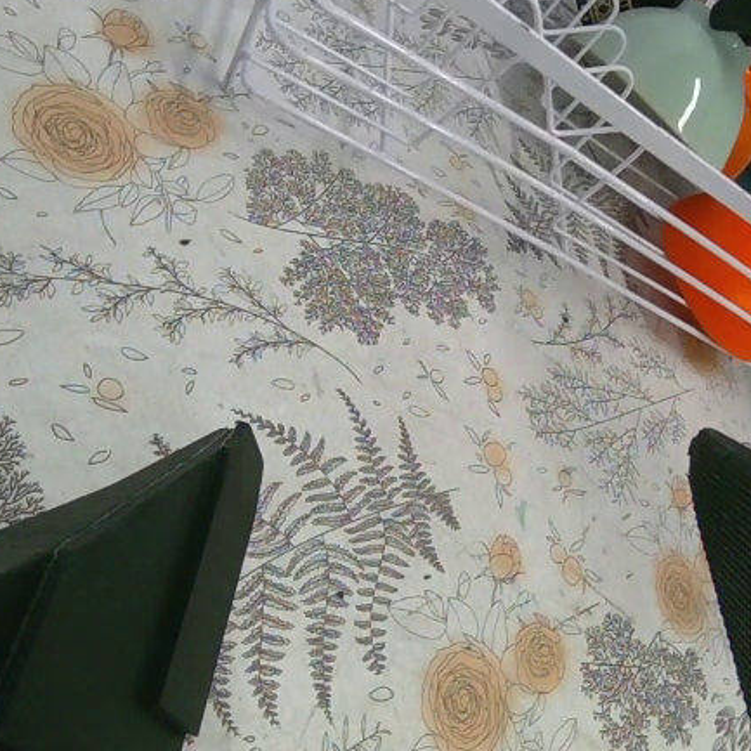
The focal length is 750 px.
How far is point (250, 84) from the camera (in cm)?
31.3
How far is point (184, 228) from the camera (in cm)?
26.4
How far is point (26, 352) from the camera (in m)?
0.213
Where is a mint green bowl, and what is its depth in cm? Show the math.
Pixel: (687, 61)
Opposite edges: (623, 12), (742, 121)
Apparent size = sqrt((742 - 623)^2 + (121 - 12)^2) = 161 px
Real size ≈ 9.3 cm
Depth = focal length * real size / apparent size = 750 * 9.3 / 161 = 43.3 cm
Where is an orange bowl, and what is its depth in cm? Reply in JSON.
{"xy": [743, 344], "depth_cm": 44.8}
